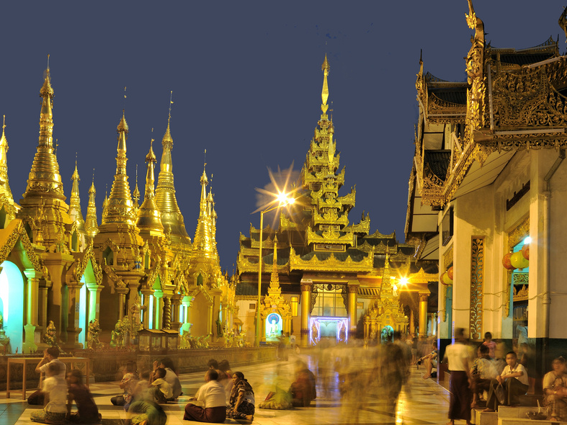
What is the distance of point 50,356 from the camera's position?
12678 millimetres

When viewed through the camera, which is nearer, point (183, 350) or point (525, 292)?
point (525, 292)

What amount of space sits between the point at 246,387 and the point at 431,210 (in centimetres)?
1472

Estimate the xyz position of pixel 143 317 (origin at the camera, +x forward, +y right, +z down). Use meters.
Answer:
(30.30, -5.32, 3.97)

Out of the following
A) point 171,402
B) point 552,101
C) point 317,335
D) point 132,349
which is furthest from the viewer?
point 317,335

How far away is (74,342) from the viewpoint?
2378 cm

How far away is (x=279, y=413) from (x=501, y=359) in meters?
3.99

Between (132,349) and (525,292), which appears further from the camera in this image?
(132,349)

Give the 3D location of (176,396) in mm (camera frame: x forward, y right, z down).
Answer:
(15331, -2041, 3524)

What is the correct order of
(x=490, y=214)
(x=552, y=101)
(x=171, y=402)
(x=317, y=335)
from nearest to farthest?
(x=552, y=101), (x=171, y=402), (x=490, y=214), (x=317, y=335)

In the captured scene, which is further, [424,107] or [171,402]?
[424,107]

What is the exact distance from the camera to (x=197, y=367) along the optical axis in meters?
27.3

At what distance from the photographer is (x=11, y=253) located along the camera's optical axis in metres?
20.6

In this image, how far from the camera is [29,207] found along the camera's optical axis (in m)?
23.9

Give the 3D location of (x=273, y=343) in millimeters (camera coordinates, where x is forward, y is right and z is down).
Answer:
(51943, -655, 8502)

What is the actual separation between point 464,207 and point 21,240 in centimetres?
1121

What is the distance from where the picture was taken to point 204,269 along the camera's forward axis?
41.7 meters

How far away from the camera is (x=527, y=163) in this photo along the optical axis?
49.1 ft

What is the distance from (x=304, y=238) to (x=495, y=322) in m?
51.0

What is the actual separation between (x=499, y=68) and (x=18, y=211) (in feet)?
54.0

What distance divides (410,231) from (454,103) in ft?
34.0

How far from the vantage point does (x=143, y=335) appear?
24.7 meters

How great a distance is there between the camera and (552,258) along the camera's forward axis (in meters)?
13.0
